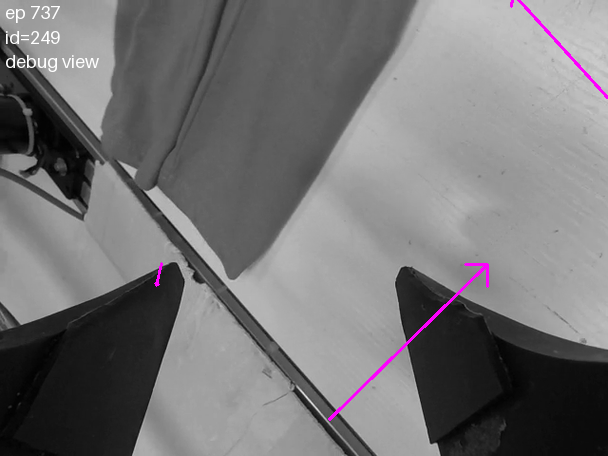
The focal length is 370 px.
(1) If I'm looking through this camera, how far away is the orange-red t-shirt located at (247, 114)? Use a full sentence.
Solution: From the viewpoint of this photo, the orange-red t-shirt located at (247, 114) is 24.3 centimetres away.
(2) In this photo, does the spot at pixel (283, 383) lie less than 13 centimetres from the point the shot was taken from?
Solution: no
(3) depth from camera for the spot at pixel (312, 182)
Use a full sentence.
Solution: From where the picture was taken, the spot at pixel (312, 182) is about 23.2 centimetres away.
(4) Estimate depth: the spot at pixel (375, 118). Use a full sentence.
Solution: The range from the camera to the spot at pixel (375, 118) is 20.0 centimetres.
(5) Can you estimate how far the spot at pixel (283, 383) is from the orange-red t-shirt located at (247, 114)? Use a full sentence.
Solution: The 3D distance between the orange-red t-shirt located at (247, 114) and the spot at pixel (283, 383) comes to 19.7 centimetres.
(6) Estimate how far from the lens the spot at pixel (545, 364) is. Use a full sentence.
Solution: Seen from the camera, the spot at pixel (545, 364) lies at a depth of 6.1 centimetres.
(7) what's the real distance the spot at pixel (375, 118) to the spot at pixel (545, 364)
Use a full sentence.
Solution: The spot at pixel (375, 118) and the spot at pixel (545, 364) sit about 16.2 centimetres from each other.
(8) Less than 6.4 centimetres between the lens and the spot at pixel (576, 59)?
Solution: no
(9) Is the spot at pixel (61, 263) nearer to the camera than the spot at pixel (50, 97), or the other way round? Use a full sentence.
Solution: For the spot at pixel (50, 97) versus the spot at pixel (61, 263), closer to the camera is the spot at pixel (50, 97).
